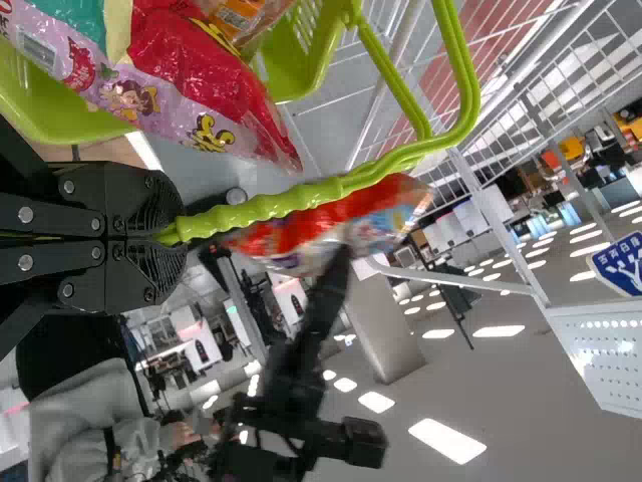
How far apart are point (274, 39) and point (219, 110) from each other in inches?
8.20

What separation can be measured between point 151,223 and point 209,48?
0.369 feet

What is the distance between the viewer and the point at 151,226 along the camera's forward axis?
15.6 cm

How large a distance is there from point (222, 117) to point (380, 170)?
95 millimetres

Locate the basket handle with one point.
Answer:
(302, 201)

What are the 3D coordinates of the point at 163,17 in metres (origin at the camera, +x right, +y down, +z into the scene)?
(-0.083, -0.115, 0.205)

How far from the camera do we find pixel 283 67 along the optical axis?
0.386 m

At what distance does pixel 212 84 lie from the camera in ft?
0.701

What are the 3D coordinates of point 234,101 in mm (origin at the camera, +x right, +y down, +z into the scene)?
(-48, -75, 217)

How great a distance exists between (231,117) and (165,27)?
0.182 feet

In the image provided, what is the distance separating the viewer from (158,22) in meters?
0.203

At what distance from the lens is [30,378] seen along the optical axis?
1365 mm

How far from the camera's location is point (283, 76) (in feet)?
1.263

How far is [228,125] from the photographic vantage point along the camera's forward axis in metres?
0.221

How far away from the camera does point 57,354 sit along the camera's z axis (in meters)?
1.382
